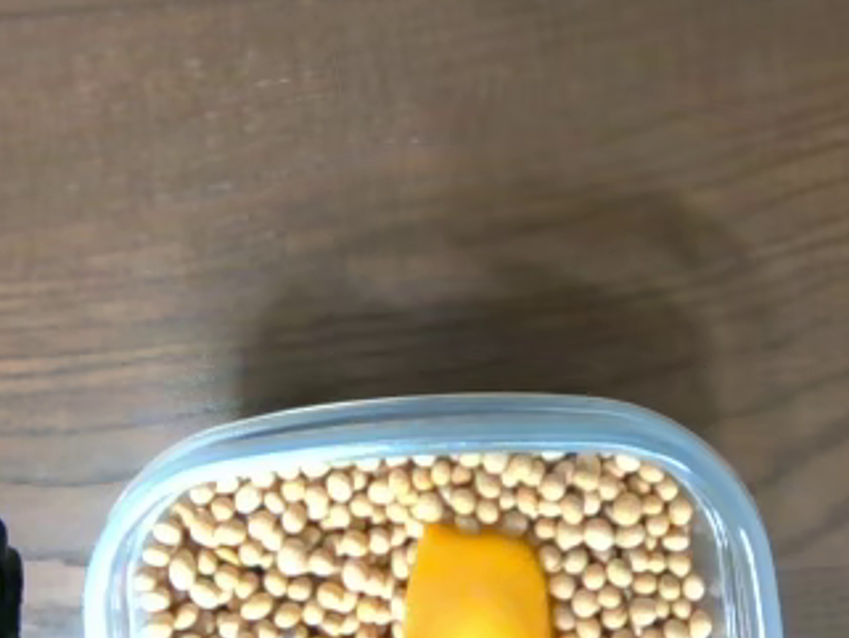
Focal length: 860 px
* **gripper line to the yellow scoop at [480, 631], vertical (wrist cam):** down 88 millimeters
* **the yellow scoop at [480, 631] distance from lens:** 190 millimeters
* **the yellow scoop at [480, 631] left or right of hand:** right
